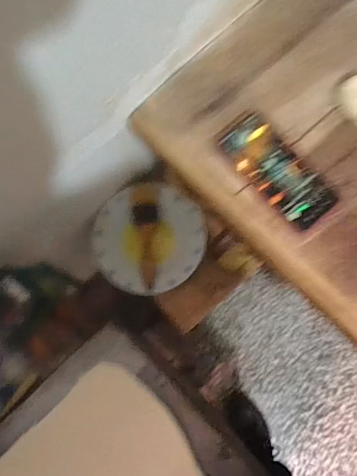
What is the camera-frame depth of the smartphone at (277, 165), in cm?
51.5
